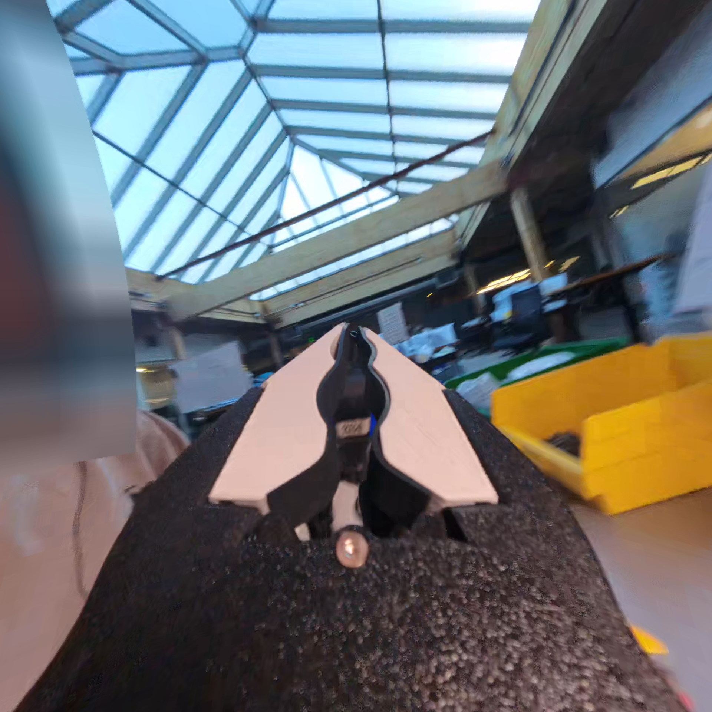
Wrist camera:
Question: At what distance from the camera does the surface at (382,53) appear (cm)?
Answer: 437.8 cm

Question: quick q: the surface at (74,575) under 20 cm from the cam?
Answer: nope

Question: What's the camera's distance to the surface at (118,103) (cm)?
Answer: 389.8 cm

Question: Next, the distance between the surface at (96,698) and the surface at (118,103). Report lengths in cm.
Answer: 595.6 cm

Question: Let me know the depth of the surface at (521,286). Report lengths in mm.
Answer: 4892 mm

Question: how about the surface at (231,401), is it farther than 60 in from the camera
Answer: yep

